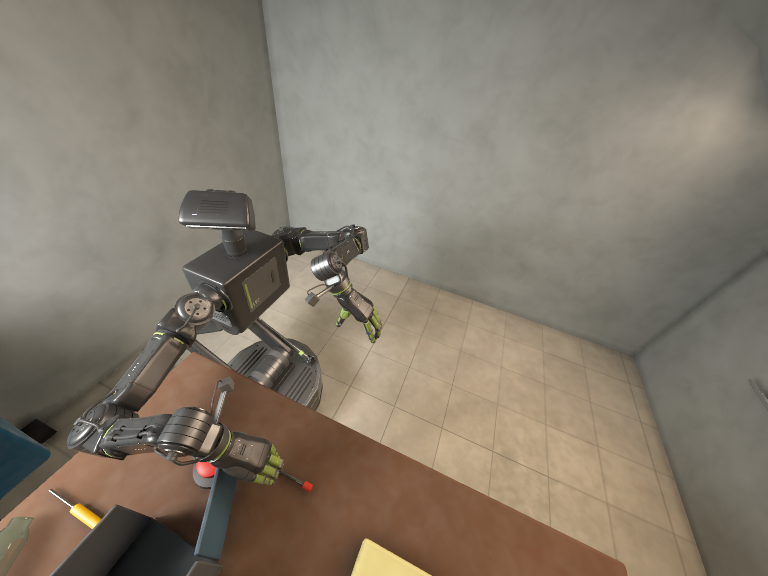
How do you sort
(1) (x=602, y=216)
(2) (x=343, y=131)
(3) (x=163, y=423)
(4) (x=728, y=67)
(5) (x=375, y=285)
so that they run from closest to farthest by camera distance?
(3) (x=163, y=423) → (4) (x=728, y=67) → (1) (x=602, y=216) → (2) (x=343, y=131) → (5) (x=375, y=285)

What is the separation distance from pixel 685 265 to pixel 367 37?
2.360 metres

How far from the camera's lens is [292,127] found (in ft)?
7.026

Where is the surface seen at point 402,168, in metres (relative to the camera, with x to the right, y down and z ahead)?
(0.134, -0.865, 2.009)

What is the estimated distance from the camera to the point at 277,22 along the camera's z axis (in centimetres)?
175.4

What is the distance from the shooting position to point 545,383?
193.2 cm

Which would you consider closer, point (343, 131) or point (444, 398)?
point (444, 398)

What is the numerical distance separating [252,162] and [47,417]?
1.879 metres

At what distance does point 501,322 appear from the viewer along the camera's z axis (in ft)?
7.591

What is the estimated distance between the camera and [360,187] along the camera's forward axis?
87.76 inches

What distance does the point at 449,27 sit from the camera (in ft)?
4.809

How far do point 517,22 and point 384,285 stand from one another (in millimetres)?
1819

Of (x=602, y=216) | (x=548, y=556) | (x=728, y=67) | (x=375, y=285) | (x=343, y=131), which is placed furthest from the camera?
(x=375, y=285)

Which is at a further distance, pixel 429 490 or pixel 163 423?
pixel 429 490

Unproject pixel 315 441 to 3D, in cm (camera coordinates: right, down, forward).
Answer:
(-18.7, 41.8, 75.7)

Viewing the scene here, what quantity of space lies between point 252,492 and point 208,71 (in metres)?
2.051

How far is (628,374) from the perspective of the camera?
2.074 m

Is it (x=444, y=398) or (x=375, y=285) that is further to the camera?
(x=375, y=285)

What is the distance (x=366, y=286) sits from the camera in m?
2.441

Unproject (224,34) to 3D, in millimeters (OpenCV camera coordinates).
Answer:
(-908, -1443, 1580)

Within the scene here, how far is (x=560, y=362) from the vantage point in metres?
2.081

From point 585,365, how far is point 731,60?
179.9cm

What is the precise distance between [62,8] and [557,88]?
2.133 metres
